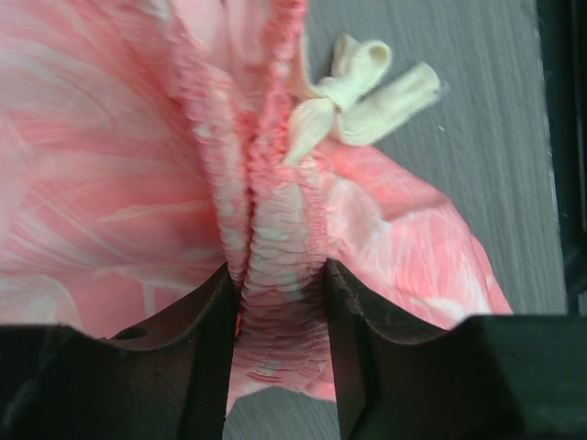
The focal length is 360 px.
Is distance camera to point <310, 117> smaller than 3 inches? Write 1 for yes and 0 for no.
0
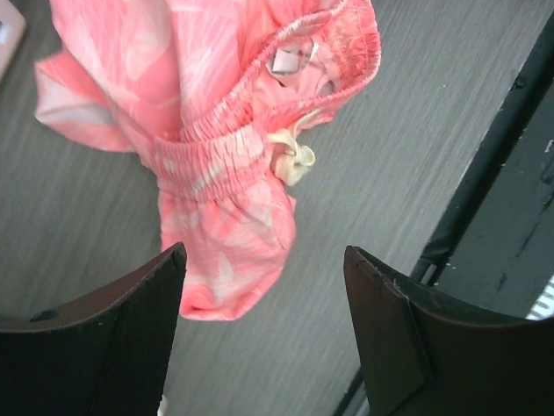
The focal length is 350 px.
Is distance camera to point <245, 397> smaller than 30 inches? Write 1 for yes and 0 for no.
1
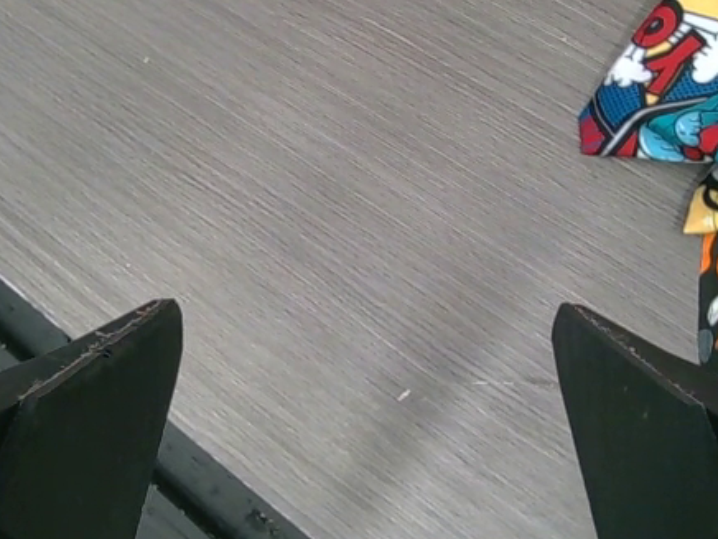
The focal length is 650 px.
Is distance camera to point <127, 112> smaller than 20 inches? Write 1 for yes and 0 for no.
1
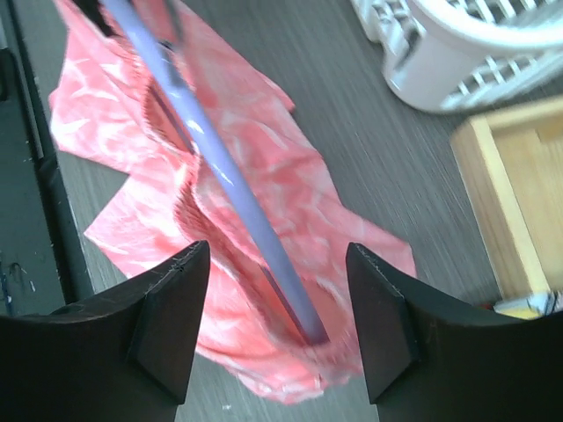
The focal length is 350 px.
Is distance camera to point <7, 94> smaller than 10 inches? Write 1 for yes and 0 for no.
0
